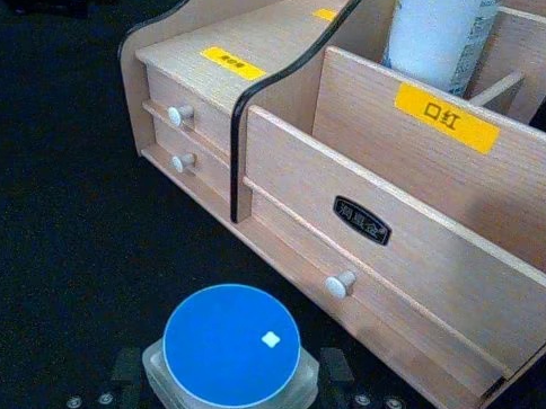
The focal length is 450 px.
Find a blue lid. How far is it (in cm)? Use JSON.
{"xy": [230, 343], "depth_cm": 17.3}
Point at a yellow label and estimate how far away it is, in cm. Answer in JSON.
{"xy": [446, 117], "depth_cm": 20.4}
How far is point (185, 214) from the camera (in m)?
0.300
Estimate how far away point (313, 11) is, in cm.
33.2
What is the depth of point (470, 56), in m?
0.211
